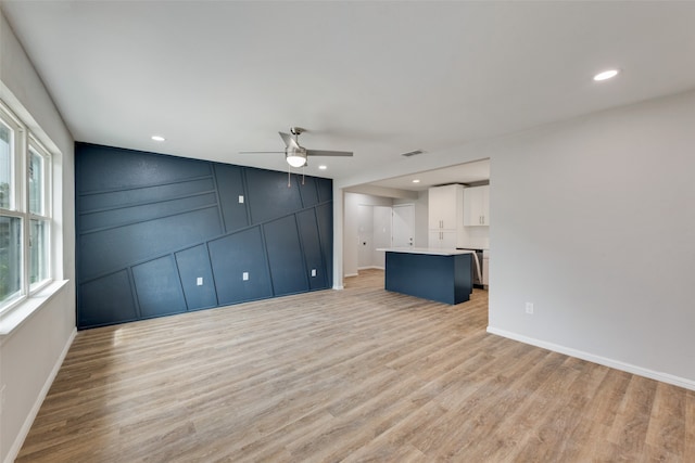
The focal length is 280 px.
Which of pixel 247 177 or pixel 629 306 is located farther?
pixel 247 177

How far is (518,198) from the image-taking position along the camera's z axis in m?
3.31

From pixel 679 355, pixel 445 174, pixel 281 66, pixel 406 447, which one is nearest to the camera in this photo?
pixel 406 447

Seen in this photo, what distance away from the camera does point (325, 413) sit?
1.99m

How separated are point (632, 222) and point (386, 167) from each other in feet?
10.5

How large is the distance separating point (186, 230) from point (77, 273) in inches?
53.9

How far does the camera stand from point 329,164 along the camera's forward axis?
485 centimetres

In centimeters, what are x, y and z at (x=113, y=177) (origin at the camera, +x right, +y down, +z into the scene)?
(-324, -75, 394)

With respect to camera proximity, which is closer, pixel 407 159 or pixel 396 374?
pixel 396 374

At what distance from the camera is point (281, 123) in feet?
9.87

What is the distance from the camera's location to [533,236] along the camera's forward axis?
3.19 metres

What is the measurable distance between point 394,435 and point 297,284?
4.19m

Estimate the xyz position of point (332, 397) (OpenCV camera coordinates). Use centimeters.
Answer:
(-11, 127, 217)

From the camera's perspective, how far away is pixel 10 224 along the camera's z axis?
196cm

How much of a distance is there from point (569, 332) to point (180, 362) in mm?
3931

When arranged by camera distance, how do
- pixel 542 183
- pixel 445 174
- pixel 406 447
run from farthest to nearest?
pixel 445 174, pixel 542 183, pixel 406 447

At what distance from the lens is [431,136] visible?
3.45 m

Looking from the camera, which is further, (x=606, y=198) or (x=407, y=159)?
(x=407, y=159)

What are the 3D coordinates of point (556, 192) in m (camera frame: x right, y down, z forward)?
(2.22, -0.42, 3.03)

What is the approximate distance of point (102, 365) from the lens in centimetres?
269

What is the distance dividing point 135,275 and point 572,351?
217 inches

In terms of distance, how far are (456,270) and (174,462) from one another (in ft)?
14.1

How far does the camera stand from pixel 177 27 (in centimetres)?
161
